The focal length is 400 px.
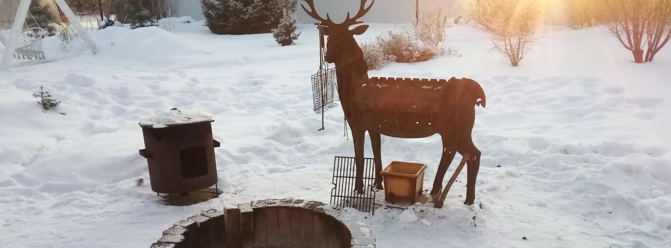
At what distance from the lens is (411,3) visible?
67.9ft

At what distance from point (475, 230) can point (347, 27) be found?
252 cm

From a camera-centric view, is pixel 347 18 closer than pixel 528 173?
Yes

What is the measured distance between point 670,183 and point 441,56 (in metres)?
8.43

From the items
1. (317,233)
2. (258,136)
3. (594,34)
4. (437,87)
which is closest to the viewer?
(317,233)

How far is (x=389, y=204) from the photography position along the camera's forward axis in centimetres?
459

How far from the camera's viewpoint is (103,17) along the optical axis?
2594cm

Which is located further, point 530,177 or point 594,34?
point 594,34

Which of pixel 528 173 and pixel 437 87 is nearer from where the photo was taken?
pixel 437 87

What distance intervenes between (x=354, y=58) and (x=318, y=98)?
284cm

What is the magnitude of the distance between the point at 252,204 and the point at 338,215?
0.81 metres

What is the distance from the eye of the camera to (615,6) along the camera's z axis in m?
9.59

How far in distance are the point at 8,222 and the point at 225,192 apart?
7.54 ft

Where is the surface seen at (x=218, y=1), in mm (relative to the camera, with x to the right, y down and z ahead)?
(-5576, -5877, 19281)

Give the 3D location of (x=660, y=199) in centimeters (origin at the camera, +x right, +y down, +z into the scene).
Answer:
(349, 81, 433)

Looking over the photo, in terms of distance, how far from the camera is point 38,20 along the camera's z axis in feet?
65.7

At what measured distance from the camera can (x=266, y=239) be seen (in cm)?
361

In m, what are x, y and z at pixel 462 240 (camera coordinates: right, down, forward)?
(1.23, 1.13, 3.90)

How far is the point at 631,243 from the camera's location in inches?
146

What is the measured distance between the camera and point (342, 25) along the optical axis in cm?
442

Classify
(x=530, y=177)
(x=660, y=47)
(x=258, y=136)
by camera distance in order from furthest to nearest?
(x=660, y=47) > (x=258, y=136) > (x=530, y=177)

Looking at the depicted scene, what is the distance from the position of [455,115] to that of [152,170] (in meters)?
3.56

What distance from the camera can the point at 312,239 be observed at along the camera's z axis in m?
3.53
